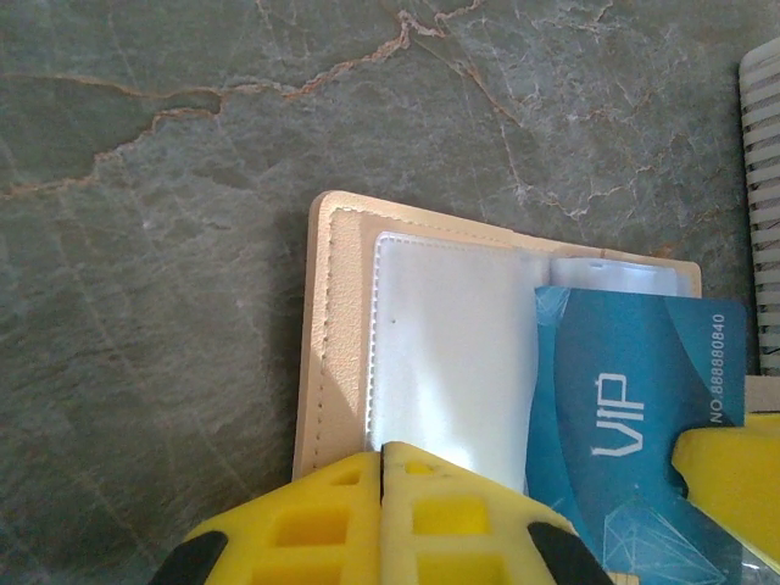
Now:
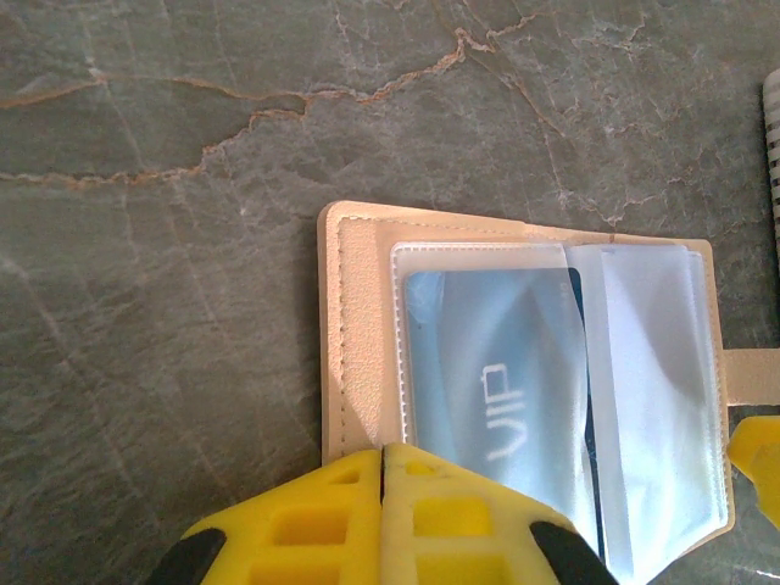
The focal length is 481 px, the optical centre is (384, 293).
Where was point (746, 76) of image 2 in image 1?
[722, 56]
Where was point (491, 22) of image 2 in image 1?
[440, 4]
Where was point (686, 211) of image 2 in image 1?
[656, 201]
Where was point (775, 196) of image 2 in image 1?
[750, 182]
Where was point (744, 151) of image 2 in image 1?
[718, 136]
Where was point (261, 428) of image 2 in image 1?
[172, 462]
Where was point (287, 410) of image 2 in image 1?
[204, 438]
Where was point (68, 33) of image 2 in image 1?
out of view
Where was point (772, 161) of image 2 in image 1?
[747, 145]
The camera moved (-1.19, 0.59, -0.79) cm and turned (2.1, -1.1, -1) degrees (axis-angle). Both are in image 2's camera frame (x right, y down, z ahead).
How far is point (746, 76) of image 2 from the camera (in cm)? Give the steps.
Match in image 1: (722, 56)
Lens distortion: small
Without the rotation = (722, 56) rotated by (-2.1, 1.1, 1) degrees = (734, 80)
Shift in x = 734 - 746 = -12 px
Pixels from centre = 734 - 384 = 350 px
Depth = (focal length · move right - pixels from centre · move ahead) / shift = (481 · (-1.19) - 350 · (-0.79)) / (-12) = (-572.39 - (-276.5)) / (-12) = -295.89 / (-12) = 24.7 cm
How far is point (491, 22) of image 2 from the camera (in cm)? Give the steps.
Match in image 1: (440, 4)
Lens distortion: small
Without the rotation = (440, 4) rotated by (-2.1, 1.1, 1) degrees = (453, 28)
Shift in x = 453 - 491 = -38 px
Pixels from centre = 453 - 384 = 69 px
Depth = (focal length · move right - pixels from centre · move ahead) / shift = (481 · (-1.19) - 69 · (-0.79)) / (-38) = (-572.39 - (-54.51)) / (-38) = -517.88 / (-38) = 13.6 cm
